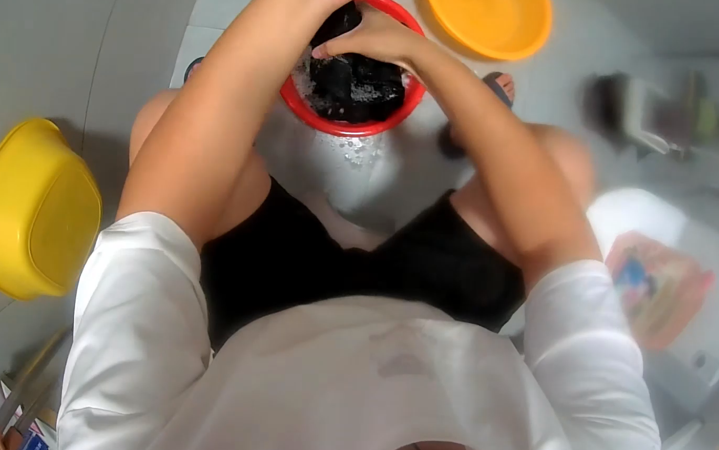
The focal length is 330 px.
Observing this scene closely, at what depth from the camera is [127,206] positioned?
228mm

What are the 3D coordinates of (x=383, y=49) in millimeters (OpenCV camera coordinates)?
(28, -201, 333)

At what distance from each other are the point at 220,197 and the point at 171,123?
0.088 metres

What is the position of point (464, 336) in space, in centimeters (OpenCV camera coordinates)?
(10.7, 11.4, 30.5)

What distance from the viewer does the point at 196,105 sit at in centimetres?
21.8

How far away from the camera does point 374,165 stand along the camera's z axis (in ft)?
2.873

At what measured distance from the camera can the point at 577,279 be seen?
24.7 centimetres

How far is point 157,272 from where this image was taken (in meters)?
0.209

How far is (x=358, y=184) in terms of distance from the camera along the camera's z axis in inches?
34.87

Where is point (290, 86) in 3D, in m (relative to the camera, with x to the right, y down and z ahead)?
(-0.165, -0.328, 0.708)

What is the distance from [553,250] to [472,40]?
0.646 m

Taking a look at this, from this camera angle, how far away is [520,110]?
0.893 meters

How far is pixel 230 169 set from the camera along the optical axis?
271 millimetres

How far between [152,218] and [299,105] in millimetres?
555

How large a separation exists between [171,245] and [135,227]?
0.035m

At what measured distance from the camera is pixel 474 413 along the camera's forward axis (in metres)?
0.220
